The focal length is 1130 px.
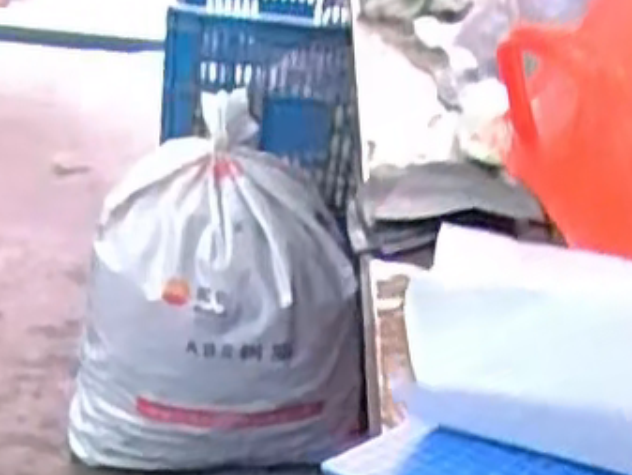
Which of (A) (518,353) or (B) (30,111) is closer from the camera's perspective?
(A) (518,353)

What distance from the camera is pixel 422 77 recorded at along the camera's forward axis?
1.098 metres

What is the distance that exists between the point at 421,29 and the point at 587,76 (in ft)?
2.470

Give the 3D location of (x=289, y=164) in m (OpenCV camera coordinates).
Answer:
(-0.039, -0.108, 1.666)

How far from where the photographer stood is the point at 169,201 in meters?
1.419

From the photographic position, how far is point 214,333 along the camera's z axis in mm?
1454

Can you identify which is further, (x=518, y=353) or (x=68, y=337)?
(x=68, y=337)

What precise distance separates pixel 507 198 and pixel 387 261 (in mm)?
128

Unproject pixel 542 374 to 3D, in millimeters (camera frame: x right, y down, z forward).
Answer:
(97, 58, 483)

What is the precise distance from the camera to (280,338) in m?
1.490

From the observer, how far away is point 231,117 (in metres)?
1.521

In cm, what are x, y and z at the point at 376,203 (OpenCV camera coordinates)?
(4.2, -2.4, 79.5)

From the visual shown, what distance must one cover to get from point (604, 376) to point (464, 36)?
20.10 inches

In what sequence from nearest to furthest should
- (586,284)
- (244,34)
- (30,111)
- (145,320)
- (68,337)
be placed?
(586,284), (145,320), (244,34), (68,337), (30,111)

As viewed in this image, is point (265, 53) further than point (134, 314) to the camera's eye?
Yes

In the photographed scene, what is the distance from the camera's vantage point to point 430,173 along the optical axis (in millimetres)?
854

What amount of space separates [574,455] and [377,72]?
25.94 inches

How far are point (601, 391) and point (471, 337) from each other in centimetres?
6.2

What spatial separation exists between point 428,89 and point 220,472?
0.771m

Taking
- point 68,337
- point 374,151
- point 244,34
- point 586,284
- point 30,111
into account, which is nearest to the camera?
point 586,284

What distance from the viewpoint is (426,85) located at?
1.085 metres

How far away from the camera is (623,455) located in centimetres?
49.1

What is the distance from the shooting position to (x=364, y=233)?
772mm
